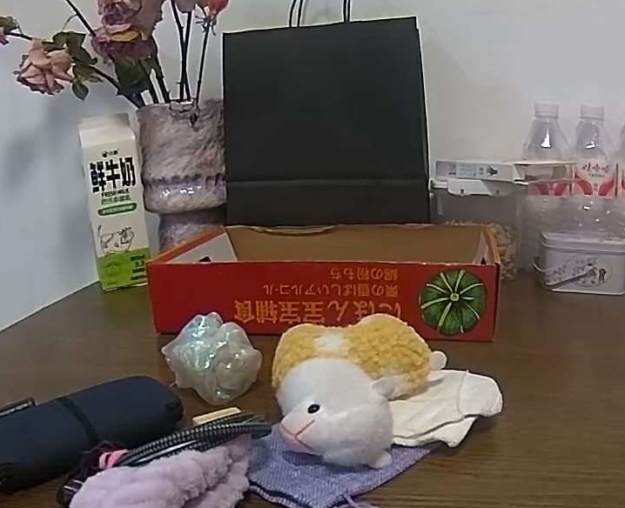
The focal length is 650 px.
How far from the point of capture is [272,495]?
1.037 feet

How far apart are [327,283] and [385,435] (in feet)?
0.813

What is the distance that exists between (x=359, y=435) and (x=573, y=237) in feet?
1.637

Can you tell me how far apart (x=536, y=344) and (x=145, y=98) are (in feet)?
1.993

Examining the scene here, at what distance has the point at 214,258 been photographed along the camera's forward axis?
76.4 cm

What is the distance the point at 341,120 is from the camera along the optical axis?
0.780 meters

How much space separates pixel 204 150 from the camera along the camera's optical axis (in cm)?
82.6

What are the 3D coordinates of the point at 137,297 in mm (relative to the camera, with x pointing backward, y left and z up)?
(-782, 215, -49)

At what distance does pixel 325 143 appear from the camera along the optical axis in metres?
0.790

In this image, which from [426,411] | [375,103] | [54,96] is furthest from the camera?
[54,96]

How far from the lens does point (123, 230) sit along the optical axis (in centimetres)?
82.8

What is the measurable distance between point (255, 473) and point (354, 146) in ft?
1.702

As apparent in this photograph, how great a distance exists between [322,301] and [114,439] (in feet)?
0.835

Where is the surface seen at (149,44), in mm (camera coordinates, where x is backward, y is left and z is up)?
(-753, 194, 265)

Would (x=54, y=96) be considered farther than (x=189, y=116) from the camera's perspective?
Yes

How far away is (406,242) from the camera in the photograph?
2.539 ft

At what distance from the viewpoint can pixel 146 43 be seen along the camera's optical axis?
749 millimetres

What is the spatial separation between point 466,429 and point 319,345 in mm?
101

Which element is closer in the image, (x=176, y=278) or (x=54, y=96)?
(x=176, y=278)

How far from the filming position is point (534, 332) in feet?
1.884

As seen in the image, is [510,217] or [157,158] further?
[157,158]

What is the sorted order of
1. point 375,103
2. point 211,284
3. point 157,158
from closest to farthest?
1. point 211,284
2. point 375,103
3. point 157,158

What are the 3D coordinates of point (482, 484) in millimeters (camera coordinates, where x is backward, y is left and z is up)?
(-327, -94, -122)
